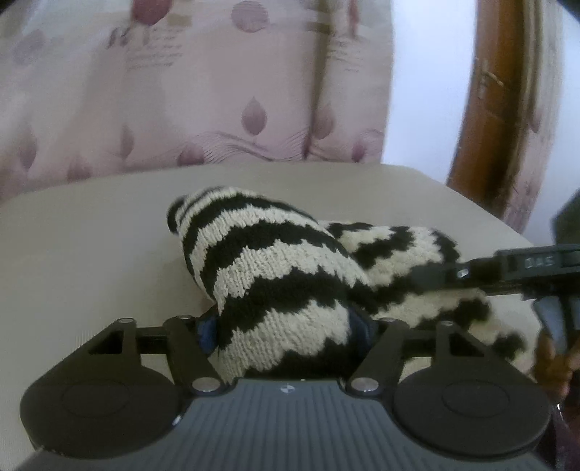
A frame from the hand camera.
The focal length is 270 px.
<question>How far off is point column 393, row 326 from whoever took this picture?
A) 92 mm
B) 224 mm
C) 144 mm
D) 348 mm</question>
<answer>A</answer>
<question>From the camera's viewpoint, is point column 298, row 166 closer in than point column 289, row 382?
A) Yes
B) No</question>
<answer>B</answer>
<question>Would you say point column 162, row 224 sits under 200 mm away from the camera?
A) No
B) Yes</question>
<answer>A</answer>
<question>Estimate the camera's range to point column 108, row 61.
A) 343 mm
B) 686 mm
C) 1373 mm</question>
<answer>A</answer>
